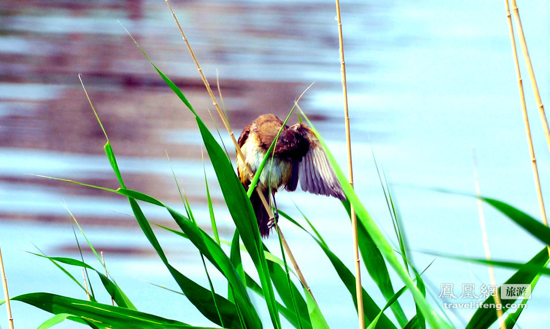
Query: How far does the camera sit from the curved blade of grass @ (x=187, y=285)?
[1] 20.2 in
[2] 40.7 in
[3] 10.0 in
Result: 1
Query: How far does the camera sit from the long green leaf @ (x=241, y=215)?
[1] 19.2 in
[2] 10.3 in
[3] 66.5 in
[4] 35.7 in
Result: 1
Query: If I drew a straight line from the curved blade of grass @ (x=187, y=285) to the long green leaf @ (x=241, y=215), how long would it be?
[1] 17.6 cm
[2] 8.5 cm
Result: 2
